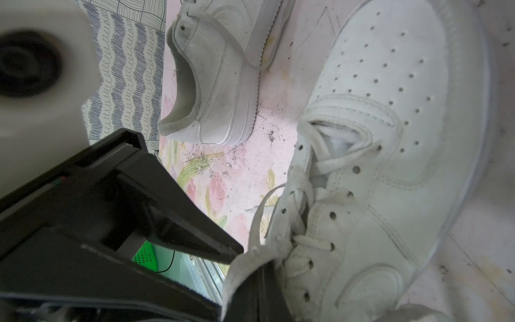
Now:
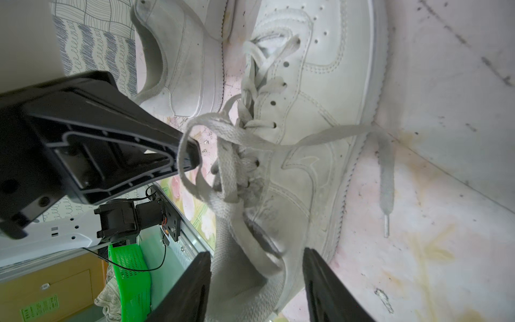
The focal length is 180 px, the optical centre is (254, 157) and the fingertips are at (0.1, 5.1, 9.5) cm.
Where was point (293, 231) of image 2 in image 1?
out of view
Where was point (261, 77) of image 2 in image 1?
[319, 173]
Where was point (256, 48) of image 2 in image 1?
[316, 134]
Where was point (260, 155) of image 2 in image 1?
[311, 286]
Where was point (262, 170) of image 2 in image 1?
[312, 308]
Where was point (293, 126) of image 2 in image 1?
[355, 248]
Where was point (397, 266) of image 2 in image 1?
out of view
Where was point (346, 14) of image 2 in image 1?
[451, 124]
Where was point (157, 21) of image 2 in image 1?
[196, 51]
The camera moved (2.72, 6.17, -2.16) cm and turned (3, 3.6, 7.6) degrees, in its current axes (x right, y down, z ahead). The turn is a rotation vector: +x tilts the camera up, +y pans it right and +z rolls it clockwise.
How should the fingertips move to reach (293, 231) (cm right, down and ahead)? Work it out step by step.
In image 1: out of view, so can't triangulate
Depth: about 11.3 cm
Right of the camera: about 2.4 cm
Down from the camera: about 4.4 cm
Offset = (right, down, depth) - fingertips = (2.4, 4.4, 11.3) - (0.1, 5.1, 9.5) = (2.3, -0.7, 1.8) cm
Between the fingers? no
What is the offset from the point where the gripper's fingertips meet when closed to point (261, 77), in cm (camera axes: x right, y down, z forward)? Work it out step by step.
In image 1: (319, 173)
Lens distortion: small
Without the rotation = (319, 173) rotated by (-3, -3.6, -7.6) degrees = (309, 174)
Disparity in y = 174 - 77 = 97 px
Pixels from centre = 174 - 157 = 17 px
Depth = (focal length * move down - pixels from centre * move ahead) / disparity = (180 * 6.17 - 17 * (-2.16)) / 97 = (1110.6 - (-36.72)) / 97 = 1147.32 / 97 = 11.8 cm
Right of the camera: about 0.4 cm
Down from the camera: about -4.9 cm
Offset = (right, down, depth) - fingertips = (0.4, -4.9, 11.8) - (0.1, 5.1, 9.5) = (0.3, -10.0, 2.3) cm
Between the fingers? no
